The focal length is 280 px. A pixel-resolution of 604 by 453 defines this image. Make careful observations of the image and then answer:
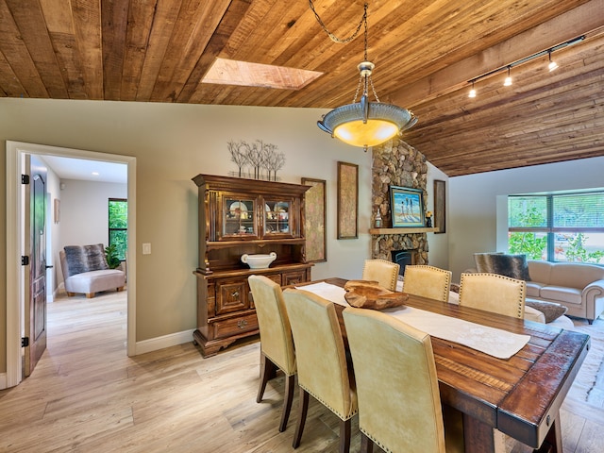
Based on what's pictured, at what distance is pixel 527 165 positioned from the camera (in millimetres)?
5172

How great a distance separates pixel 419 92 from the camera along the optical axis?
3.67 meters

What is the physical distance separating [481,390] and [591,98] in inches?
171

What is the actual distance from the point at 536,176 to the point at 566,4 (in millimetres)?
3669

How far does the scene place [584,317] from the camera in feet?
12.7

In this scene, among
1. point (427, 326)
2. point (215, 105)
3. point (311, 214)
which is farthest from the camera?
point (311, 214)

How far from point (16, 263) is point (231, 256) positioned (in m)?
1.88

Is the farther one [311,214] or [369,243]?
[369,243]

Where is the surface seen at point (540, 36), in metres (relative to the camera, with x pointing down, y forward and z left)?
(-1.74, 2.56, -2.18)

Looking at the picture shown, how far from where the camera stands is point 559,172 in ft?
16.0

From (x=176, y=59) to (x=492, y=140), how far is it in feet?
16.3

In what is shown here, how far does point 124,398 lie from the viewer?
87.5 inches

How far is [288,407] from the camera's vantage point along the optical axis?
188 cm

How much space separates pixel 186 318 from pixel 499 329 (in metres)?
3.00

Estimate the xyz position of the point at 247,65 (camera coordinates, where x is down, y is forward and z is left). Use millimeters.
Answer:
(-1683, 2922, 568)

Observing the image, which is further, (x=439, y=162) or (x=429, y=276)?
(x=439, y=162)

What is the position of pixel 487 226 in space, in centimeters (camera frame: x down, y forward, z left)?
(1, 586, -389)

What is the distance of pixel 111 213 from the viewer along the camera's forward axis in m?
6.62

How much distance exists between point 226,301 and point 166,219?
3.70 feet

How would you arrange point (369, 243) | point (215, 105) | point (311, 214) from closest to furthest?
point (215, 105)
point (311, 214)
point (369, 243)

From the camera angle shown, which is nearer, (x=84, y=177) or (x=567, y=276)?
(x=567, y=276)

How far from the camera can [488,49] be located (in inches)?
116

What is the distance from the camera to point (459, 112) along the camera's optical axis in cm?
434
